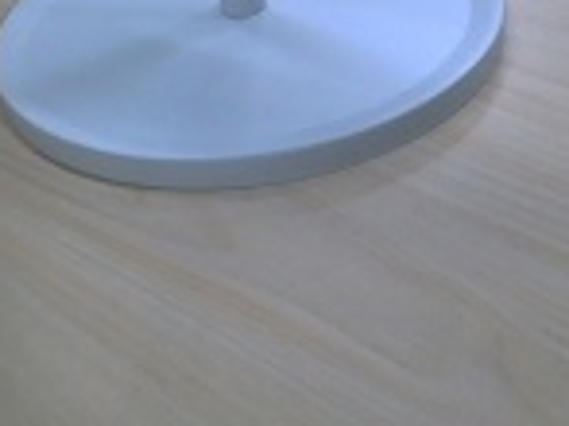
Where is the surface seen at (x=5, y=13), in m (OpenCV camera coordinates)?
(-0.132, -0.095, 0.394)

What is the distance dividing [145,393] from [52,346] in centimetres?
3.3

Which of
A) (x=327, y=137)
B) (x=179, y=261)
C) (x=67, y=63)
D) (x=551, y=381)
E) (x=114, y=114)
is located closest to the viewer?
(x=551, y=381)

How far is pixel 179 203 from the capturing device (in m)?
0.273

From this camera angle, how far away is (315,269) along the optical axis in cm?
24.5

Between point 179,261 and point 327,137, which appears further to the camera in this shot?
point 327,137

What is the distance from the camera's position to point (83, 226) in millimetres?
269

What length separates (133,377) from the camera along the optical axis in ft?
0.724

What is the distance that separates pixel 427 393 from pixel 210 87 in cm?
14.6

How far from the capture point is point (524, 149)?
277 mm

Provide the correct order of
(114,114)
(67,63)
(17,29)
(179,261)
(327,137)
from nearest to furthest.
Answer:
(179,261)
(327,137)
(114,114)
(67,63)
(17,29)

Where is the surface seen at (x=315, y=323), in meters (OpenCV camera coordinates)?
(0.008, 0.030, 0.229)

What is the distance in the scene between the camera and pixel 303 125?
0.280 m

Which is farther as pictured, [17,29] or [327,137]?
[17,29]

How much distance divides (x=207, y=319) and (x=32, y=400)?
0.051 m

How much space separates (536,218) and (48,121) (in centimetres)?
16.9

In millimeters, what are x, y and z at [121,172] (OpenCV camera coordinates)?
(-55, -14, 281)

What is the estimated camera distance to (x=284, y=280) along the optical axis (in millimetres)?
242

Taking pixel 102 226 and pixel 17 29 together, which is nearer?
pixel 102 226

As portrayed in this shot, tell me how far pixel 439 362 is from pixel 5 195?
159mm

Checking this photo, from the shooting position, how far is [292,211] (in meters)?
0.264

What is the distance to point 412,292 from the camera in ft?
0.768
